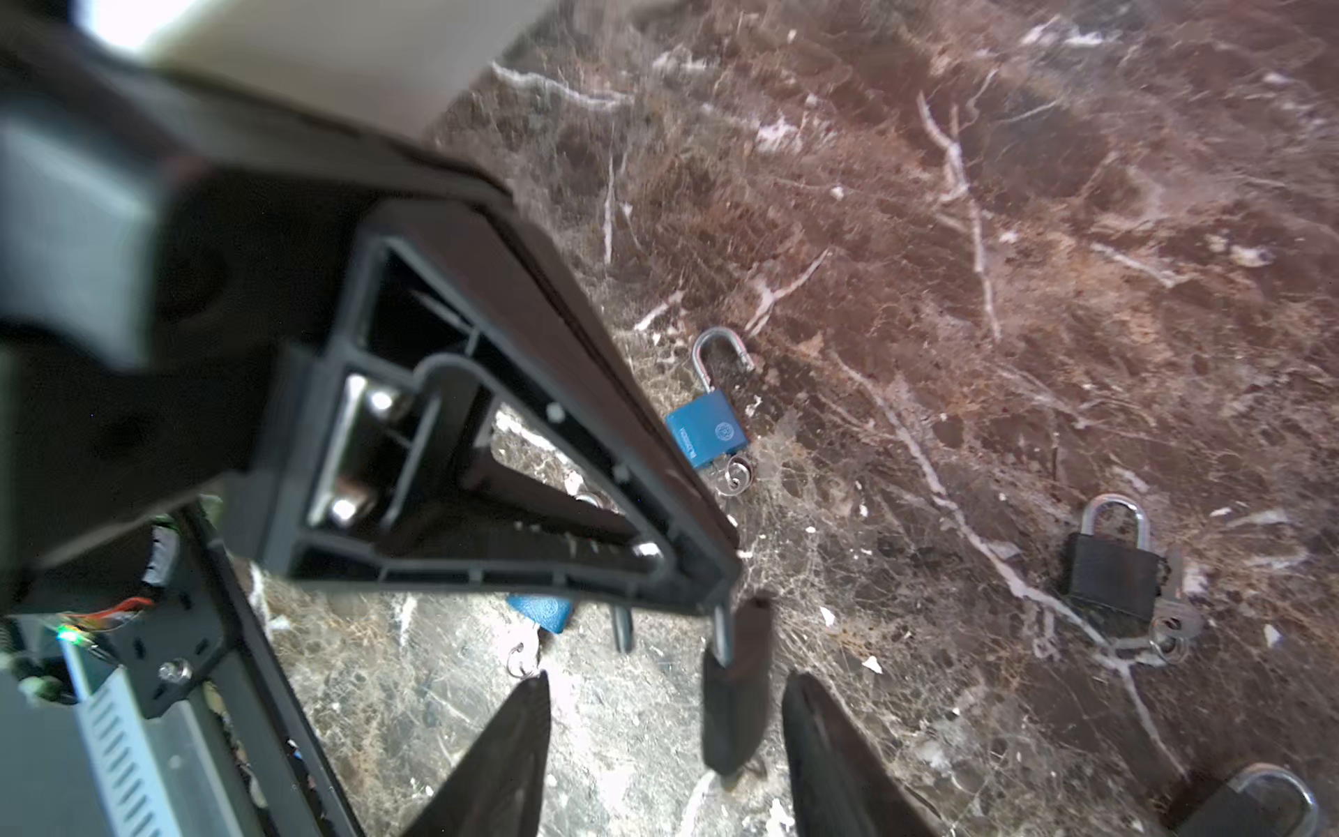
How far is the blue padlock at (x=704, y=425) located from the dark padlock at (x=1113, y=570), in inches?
~8 inches

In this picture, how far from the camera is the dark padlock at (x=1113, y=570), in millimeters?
~210 millimeters

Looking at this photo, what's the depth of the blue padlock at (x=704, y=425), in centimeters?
~26 centimeters

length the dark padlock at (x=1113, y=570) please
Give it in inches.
~2 inches

